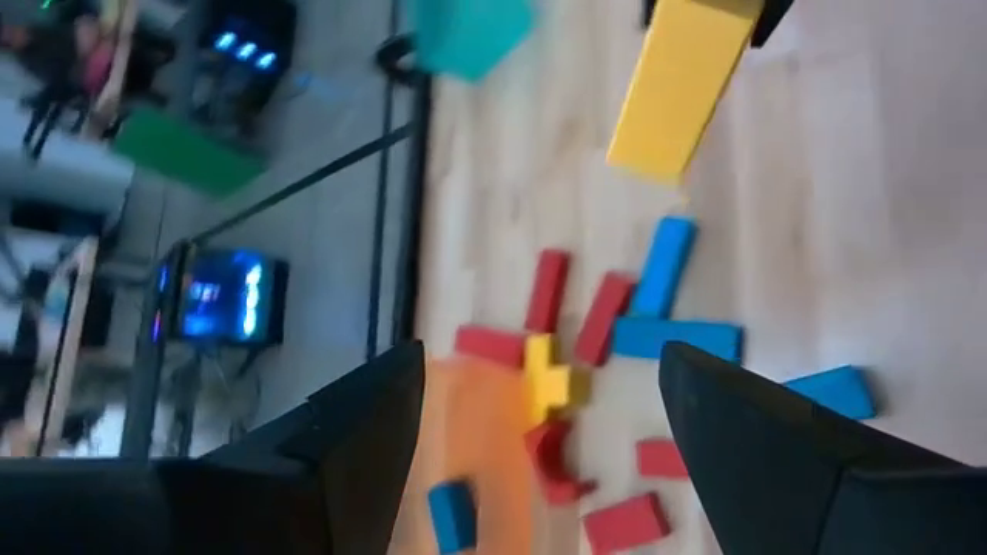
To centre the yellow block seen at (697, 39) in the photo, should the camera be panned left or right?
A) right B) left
A)

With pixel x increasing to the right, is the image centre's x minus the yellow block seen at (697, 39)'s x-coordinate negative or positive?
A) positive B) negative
B)

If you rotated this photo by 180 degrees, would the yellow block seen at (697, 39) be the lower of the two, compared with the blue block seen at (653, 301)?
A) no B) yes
B)

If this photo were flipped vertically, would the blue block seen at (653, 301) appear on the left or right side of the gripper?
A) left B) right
B)

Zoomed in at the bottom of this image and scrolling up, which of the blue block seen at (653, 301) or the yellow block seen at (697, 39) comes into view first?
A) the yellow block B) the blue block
B)

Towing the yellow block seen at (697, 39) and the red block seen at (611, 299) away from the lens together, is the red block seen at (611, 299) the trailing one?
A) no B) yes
A)

